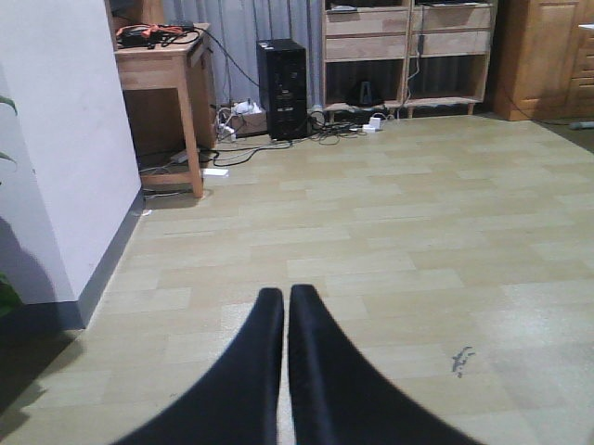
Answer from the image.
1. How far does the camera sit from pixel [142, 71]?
Maybe 2.04 metres.
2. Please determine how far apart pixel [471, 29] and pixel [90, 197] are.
approx 2.71 metres
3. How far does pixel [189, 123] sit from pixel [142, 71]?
Roughly 0.30 metres.
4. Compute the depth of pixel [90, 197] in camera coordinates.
About 1.60 metres from the camera.
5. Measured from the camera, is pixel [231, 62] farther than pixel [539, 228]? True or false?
true
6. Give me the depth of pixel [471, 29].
Estimated at 3.13 metres.
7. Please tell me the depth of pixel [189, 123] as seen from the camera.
I'd estimate 2.17 metres.
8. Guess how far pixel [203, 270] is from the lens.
The depth is 1.75 metres.
